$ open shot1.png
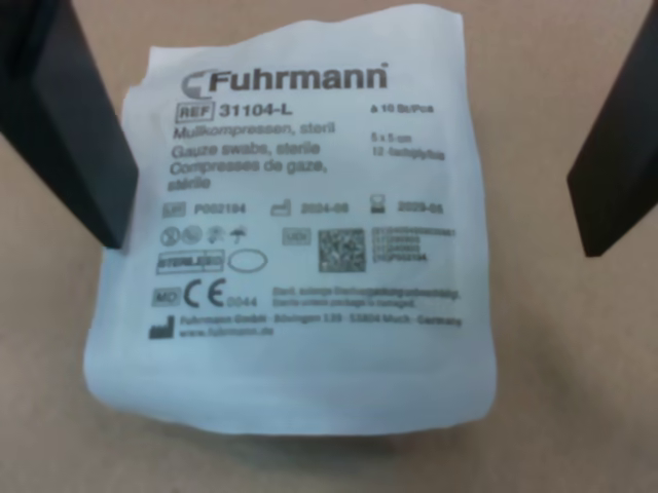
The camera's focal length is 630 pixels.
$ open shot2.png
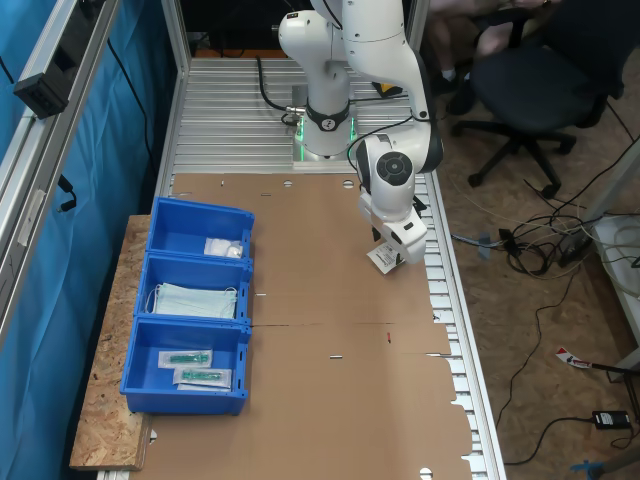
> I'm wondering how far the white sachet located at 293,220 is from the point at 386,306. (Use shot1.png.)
0.9 in
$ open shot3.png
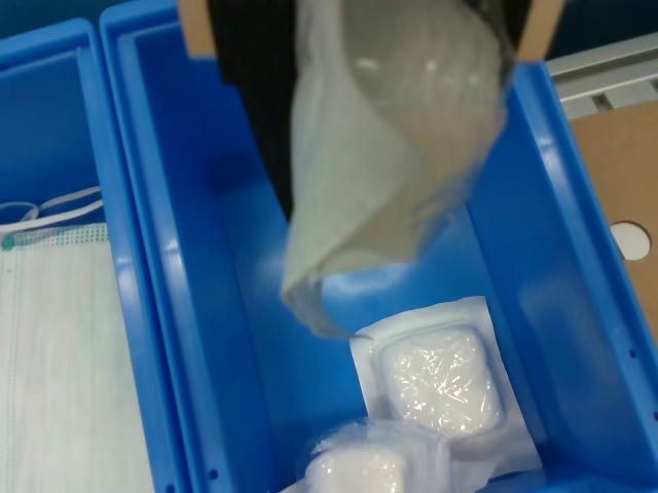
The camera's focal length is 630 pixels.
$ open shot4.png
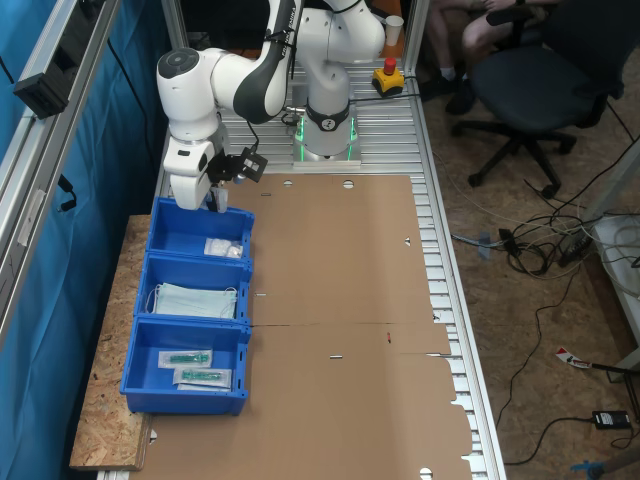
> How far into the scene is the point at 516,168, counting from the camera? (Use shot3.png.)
9.9 in
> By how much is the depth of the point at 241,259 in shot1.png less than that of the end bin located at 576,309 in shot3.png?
4.4 in
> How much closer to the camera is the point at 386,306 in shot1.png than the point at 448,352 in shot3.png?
7.1 in
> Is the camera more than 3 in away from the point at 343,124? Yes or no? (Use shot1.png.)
Yes
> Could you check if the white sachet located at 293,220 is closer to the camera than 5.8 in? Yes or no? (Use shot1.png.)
Yes
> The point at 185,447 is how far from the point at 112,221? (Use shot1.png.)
1.9 in
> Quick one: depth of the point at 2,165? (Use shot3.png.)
12.0 in
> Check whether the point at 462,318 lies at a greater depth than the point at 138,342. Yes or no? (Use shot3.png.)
Yes
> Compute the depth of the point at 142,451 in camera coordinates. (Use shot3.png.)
11.8 in
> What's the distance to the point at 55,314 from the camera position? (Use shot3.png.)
12.7 in
